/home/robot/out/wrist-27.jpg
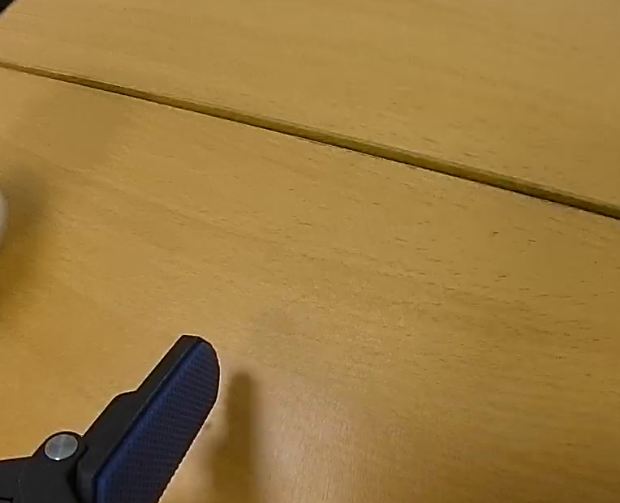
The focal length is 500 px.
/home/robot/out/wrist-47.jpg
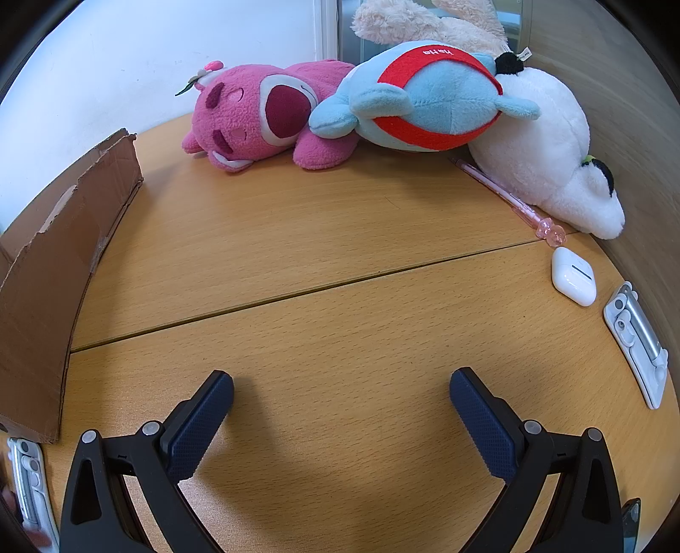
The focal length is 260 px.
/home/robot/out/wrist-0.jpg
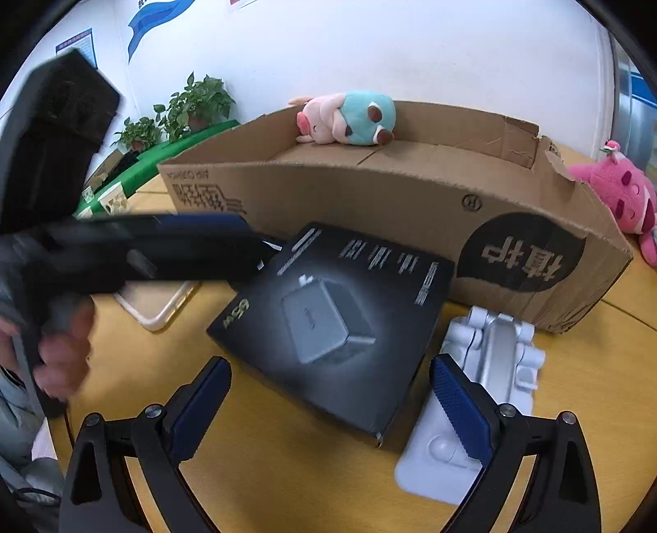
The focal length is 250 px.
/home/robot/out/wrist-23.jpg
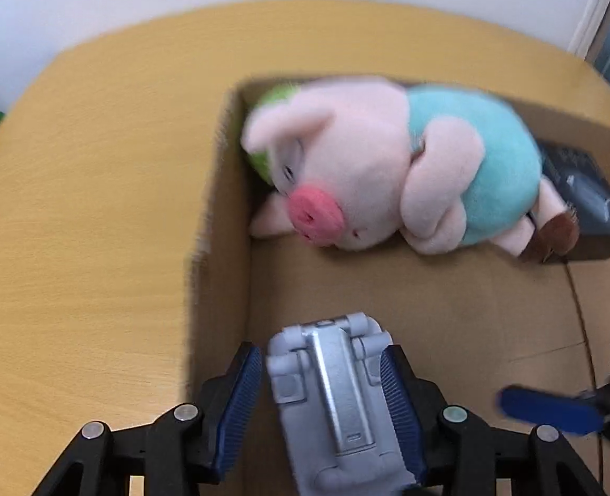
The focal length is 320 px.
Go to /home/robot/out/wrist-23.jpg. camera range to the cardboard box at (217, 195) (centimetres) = 15.7
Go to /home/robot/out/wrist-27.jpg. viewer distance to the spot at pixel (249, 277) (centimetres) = 14.2
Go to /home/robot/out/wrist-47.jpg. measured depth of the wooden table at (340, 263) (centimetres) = 17.2
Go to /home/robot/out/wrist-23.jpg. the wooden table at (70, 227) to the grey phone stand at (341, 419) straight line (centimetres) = 27.4
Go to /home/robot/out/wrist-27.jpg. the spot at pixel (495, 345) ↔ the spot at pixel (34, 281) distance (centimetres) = 14.6
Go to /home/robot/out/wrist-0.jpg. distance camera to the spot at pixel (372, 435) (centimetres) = 8.0
